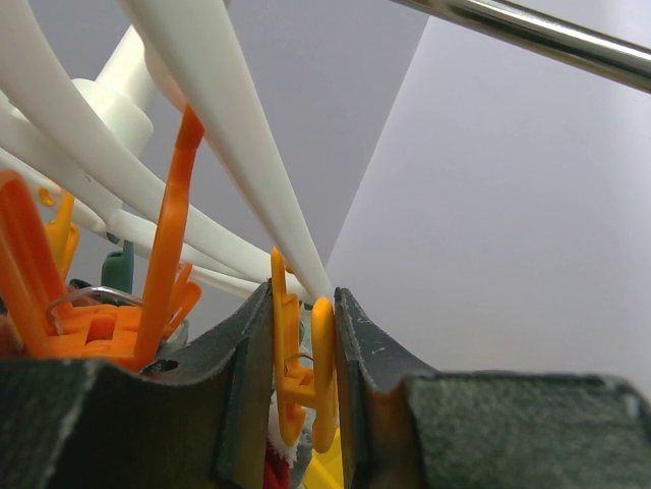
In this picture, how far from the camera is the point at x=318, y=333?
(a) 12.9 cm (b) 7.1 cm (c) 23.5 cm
a
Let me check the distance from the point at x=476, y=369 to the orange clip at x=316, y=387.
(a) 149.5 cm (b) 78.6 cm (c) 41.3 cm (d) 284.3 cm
b
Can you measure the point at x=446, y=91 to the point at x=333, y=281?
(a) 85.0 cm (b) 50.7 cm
b
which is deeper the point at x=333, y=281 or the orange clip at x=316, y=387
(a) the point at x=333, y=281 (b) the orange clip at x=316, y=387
a
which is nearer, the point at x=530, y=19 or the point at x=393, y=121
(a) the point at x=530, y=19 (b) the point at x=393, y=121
a
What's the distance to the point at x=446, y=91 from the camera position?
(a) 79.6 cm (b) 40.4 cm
a
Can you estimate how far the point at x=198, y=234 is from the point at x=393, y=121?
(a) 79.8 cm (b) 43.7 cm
a
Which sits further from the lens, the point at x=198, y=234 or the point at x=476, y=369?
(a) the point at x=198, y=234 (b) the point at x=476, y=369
b
